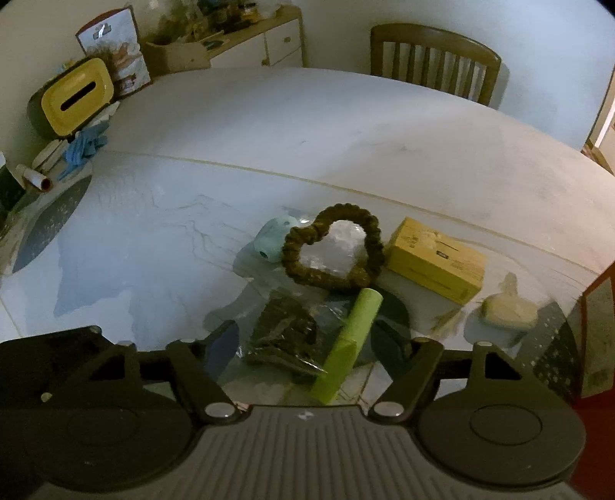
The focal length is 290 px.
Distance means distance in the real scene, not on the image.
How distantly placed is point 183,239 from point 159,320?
79 mm

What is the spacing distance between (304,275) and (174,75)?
65.2 centimetres

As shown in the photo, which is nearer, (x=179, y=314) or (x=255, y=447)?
(x=255, y=447)

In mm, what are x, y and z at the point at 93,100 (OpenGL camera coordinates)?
(-462, 343, -429)

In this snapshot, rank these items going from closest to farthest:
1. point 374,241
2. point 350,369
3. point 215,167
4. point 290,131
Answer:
point 350,369, point 374,241, point 215,167, point 290,131

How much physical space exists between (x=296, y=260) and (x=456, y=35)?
98.5cm

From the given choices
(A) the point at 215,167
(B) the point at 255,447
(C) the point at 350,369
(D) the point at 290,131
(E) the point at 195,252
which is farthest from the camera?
(D) the point at 290,131

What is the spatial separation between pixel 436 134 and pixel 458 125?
0.189ft

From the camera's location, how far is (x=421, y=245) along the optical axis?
0.609 feet

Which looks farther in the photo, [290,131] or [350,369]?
[290,131]

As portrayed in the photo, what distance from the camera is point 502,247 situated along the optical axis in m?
0.216

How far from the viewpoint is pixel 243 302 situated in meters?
0.207

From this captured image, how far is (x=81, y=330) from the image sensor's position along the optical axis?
131 millimetres

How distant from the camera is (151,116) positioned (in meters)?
0.415

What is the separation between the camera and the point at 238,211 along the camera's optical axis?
25.9cm

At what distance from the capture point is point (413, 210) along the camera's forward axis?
0.245 m

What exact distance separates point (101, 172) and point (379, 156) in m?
0.383

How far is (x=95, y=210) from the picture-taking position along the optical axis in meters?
0.284

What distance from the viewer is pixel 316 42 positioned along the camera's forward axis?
91.3 centimetres

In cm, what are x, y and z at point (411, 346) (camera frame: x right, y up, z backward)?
(3.7, -3.1, -9.3)

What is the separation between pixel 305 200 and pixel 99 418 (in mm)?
239

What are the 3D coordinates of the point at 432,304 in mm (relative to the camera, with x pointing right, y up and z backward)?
(93, -34, -194)

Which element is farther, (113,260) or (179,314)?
(113,260)
